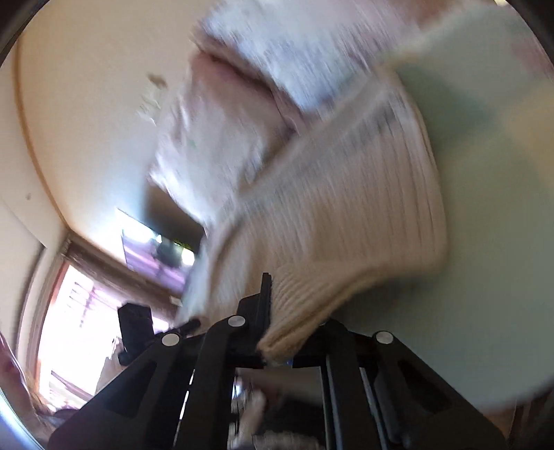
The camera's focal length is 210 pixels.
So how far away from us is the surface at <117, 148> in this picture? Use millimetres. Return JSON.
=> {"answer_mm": 728}
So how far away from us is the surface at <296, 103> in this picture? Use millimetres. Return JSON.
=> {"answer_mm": 418}
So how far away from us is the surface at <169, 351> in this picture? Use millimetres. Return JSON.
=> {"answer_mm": 60}
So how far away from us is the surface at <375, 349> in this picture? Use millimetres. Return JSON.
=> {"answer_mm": 64}
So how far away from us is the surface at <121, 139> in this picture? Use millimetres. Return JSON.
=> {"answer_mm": 692}
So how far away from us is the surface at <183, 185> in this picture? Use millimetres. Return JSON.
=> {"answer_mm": 625}
